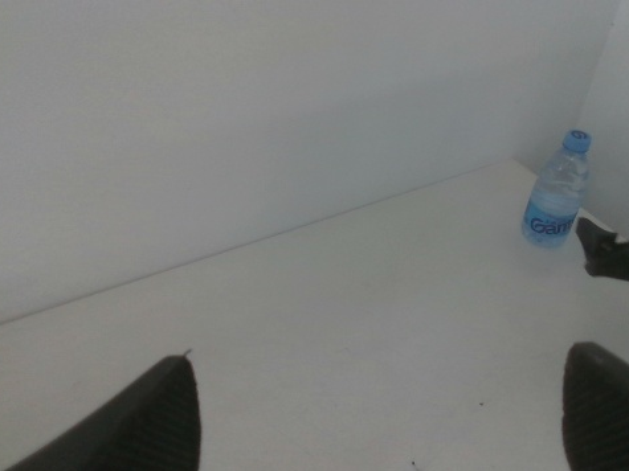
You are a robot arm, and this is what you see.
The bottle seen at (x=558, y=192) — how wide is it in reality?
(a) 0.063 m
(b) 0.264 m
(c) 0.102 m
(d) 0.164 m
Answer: a
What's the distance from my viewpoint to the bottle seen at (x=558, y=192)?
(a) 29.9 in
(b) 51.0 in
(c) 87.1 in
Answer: a
